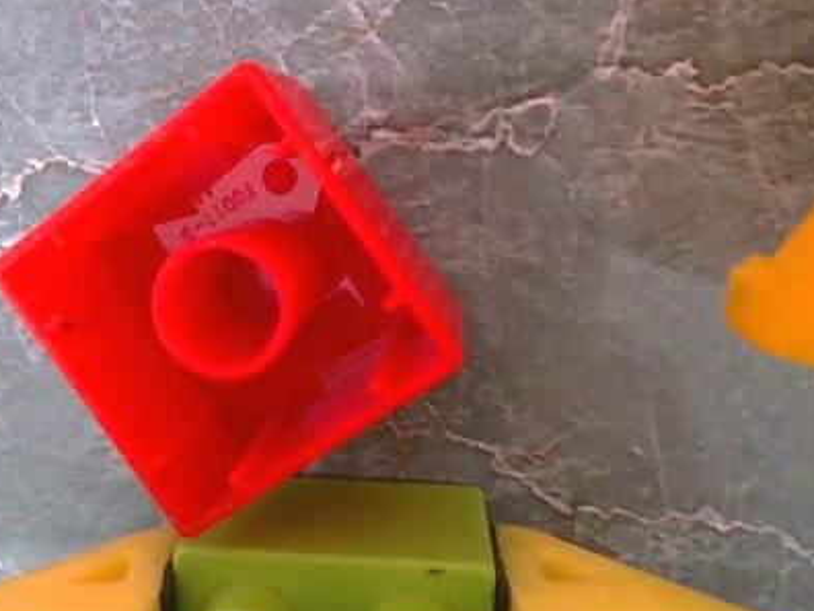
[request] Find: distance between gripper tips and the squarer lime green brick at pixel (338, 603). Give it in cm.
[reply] 1.7 centimeters
